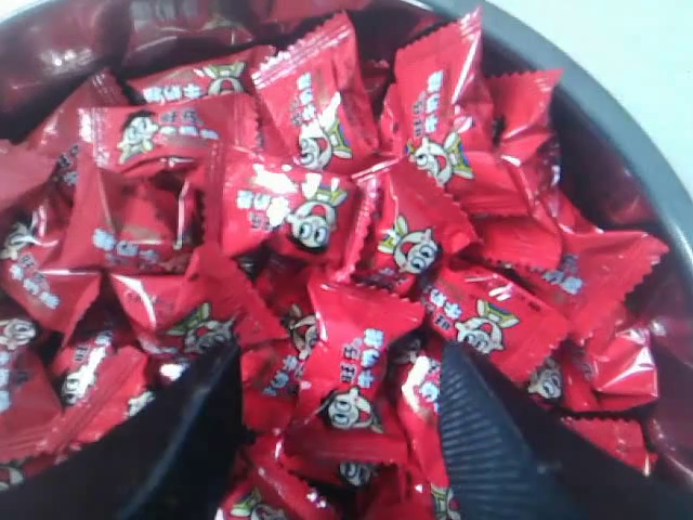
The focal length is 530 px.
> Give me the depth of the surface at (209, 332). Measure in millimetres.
approx. 123 mm
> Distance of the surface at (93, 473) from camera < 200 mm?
yes
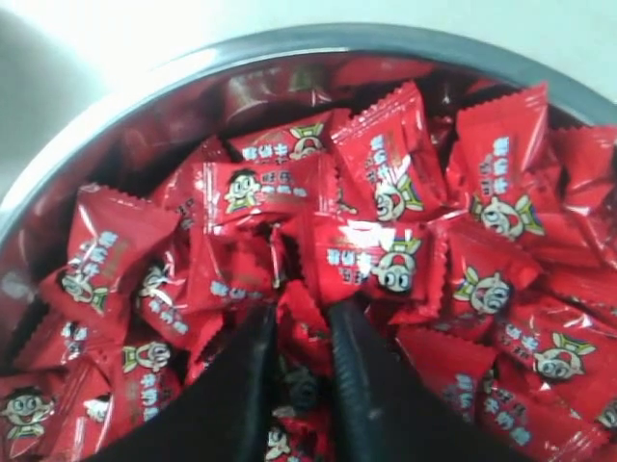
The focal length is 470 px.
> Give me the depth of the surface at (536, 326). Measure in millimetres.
approx. 127 mm
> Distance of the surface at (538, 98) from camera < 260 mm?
yes
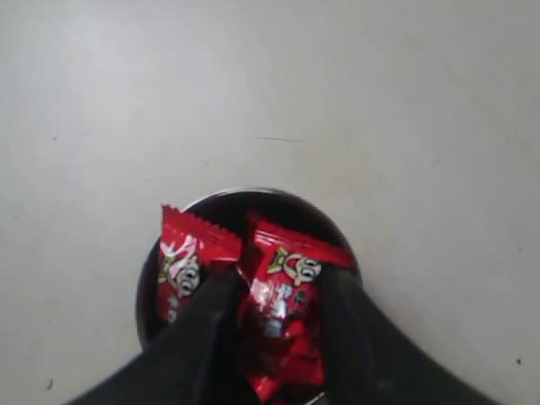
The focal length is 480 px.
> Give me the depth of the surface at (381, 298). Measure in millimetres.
approx. 213 mm
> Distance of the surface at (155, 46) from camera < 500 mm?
yes
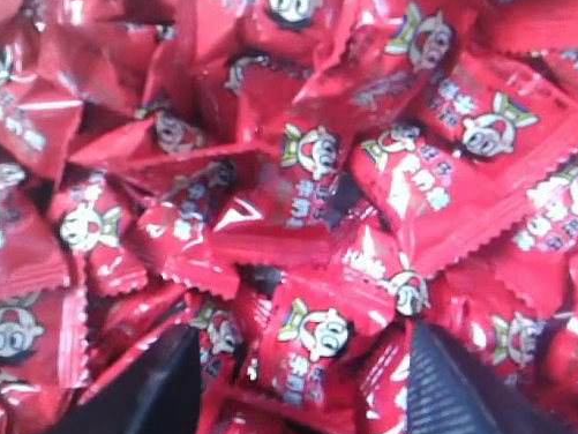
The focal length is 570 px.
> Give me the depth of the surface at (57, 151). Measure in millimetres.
approx. 129 mm
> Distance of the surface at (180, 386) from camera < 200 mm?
yes
